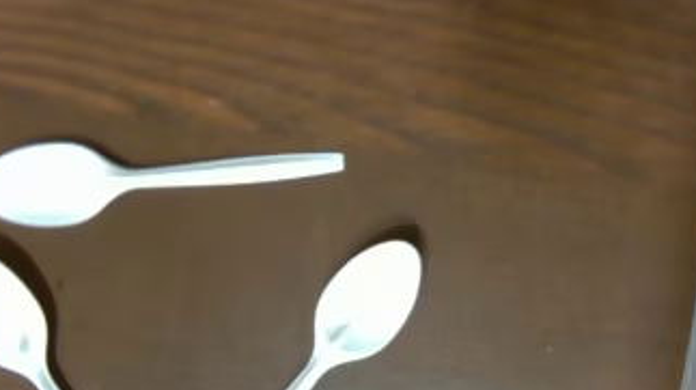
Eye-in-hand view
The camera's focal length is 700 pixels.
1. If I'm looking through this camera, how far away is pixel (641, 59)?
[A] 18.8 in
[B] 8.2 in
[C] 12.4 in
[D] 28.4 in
[C]
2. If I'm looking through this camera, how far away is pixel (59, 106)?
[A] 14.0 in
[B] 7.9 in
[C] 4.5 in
[A]
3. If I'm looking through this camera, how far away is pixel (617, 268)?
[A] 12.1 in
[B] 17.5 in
[A]
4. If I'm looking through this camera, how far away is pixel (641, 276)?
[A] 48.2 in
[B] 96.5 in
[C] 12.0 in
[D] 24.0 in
[C]
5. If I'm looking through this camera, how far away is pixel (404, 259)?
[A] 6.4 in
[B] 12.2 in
[B]
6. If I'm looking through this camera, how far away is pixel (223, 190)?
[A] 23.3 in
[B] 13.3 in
[B]
